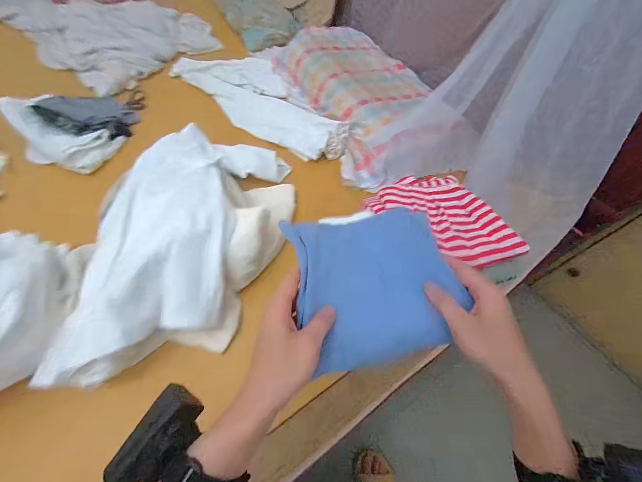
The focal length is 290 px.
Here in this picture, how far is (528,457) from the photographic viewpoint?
0.240 metres

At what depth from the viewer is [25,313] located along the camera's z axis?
0.416 m

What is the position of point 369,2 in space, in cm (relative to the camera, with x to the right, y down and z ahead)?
(15.3, -75.4, 91.1)

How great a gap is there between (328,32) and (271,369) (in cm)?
101.8

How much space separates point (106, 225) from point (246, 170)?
0.301 m

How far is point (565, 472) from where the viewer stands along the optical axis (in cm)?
22.2

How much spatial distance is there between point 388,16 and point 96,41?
94.4cm

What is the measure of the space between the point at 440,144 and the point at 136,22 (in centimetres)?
107.7

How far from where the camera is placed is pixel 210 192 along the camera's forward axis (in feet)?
1.789

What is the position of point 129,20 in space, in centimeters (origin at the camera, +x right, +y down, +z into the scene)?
(-64.2, -73.7, 96.3)

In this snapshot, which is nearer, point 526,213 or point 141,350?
point 141,350

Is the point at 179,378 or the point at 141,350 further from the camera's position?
the point at 179,378

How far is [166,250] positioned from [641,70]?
2.612ft

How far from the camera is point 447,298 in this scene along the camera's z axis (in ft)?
0.961

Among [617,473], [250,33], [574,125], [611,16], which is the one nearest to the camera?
[617,473]

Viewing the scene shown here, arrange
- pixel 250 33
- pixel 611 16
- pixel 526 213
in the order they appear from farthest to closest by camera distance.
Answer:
pixel 250 33 → pixel 526 213 → pixel 611 16

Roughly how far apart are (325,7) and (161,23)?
0.582m

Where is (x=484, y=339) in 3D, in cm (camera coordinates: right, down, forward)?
(15.0, 9.0, 26.3)

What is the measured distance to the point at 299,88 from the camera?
920 mm

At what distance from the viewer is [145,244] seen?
485mm

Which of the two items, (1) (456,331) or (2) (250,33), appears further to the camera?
(2) (250,33)

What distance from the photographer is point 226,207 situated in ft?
1.738

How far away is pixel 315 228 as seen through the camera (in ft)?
1.110
